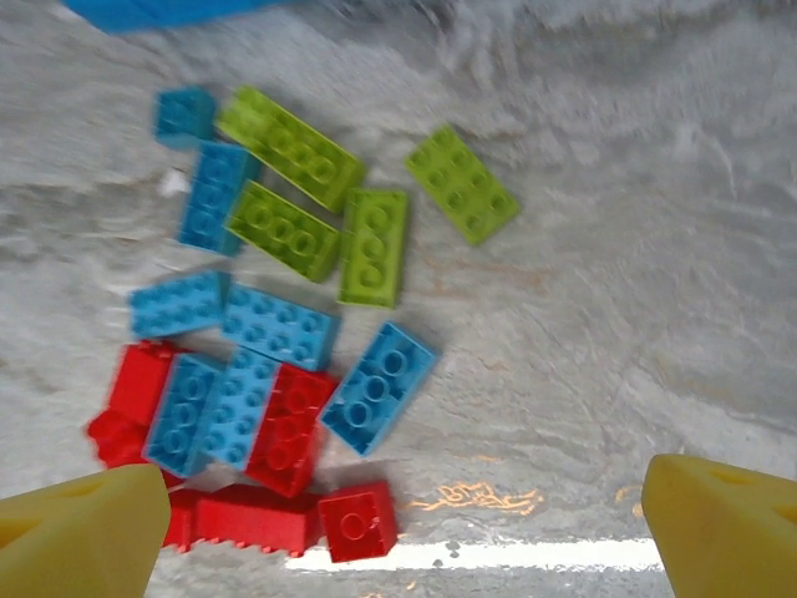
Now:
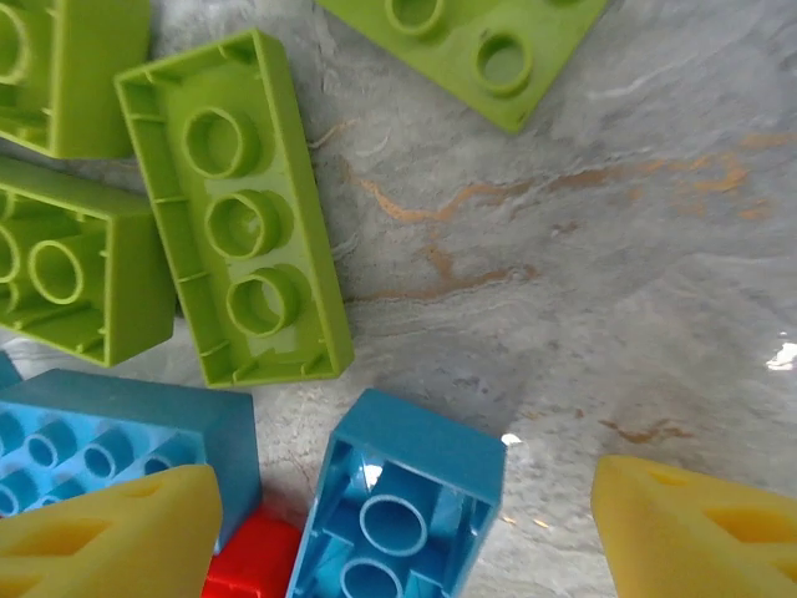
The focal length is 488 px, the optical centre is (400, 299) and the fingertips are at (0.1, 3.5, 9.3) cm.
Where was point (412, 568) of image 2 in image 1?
[394, 384]
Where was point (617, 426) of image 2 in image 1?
[483, 361]
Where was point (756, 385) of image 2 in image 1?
[532, 354]
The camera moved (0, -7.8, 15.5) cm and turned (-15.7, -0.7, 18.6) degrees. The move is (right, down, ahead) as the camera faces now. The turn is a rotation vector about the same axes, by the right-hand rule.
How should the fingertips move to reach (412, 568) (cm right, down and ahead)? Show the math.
Same point in image 1: (394, 384)
Lens distortion: small
Corrected for the turn = (394, 384) rotated by (15.7, 0.7, -18.6) degrees = (406, 248)
Shift in y = 248 - 568 = -320 px
Pixels from centre = 248 - 299 = -51 px
Depth = (focal length × move down - pixels from centre × move ahead) / shift = (488 × (-7.8) - (-51) × 15.5) / (-320) = (-3806.4 - (-790.5)) / (-320) = -3015.9 / (-320) = 9.4 cm
Right of the camera = (x - centre x) × depth / focal length = (412 - 400) × 9.4 / 488 = 0.2 cm
Down from the camera = (y - centre y) × depth / focal length = (568 - 299) × 9.4 / 488 = 5.2 cm
Offset = (right, down, depth) - fingertips = (0.2, 5.2, 9.4) - (0.1, 3.5, 9.3) = (0.1, 1.7, 0.1) cm
Is that point where the fingertips would close? maybe
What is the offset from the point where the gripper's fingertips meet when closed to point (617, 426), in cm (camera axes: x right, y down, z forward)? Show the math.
Same point in image 1: (483, 361)
Lens distortion: small
Corrected for the turn = (483, 361) rotated by (15.7, 0.7, -18.6) degrees = (484, 197)
Shift in y = 197 - 426 = -229 px
Pixels from centre = 197 - 299 = -102 px
Depth = (focal length × move down - pixels from centre × move ahead) / shift = (488 × (-7.8) - (-102) × 15.5) / (-229) = (-3806.4 - (-1581)) / (-229) = -2225.4 / (-229) = 9.7 cm
Right of the camera = (x - centre x) × depth / focal length = (617 - 400) × 9.7 / 488 = 4.3 cm
Down from the camera = (y - centre y) × depth / focal length = (426 - 299) × 9.7 / 488 = 2.5 cm
Offset = (right, down, depth) - fingertips = (4.3, 2.5, 9.7) - (0.1, 3.5, 9.3) = (4.2, -1.0, 0.4) cm
Is that point where the fingertips would close? maybe
